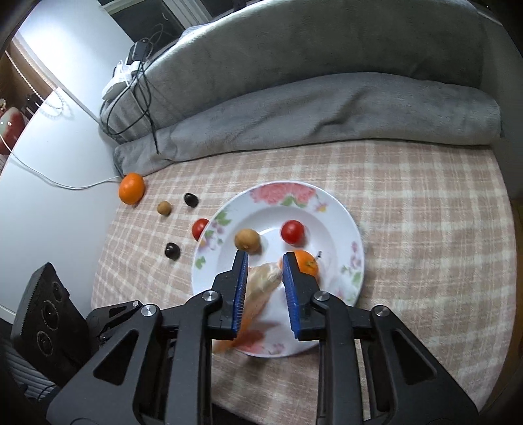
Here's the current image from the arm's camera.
**Determine whether the red tomato at x=293, y=230 is narrower than 4 centimeters. (Y/N)**
Y.

**Need to know the nearer one: the large orange at x=131, y=191 or the red tomato at x=293, y=230. Reply in plain English.**
I'd say the red tomato.

**how far apart the large orange at x=131, y=191 and the dark fruit at x=173, y=253
Reply in plain English.**
roughly 22 centimeters

